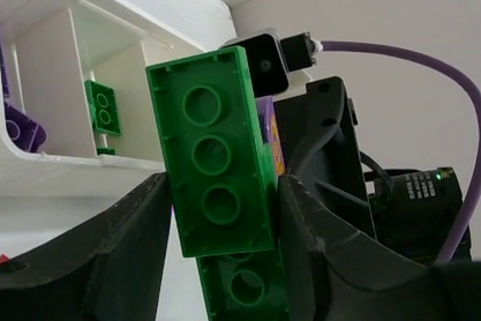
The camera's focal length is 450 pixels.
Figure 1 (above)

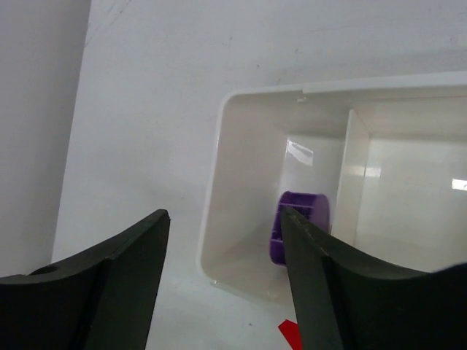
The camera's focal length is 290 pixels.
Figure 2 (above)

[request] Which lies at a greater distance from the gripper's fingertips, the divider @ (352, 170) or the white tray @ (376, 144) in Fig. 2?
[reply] The white tray.
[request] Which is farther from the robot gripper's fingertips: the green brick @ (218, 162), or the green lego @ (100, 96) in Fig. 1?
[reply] The green lego.
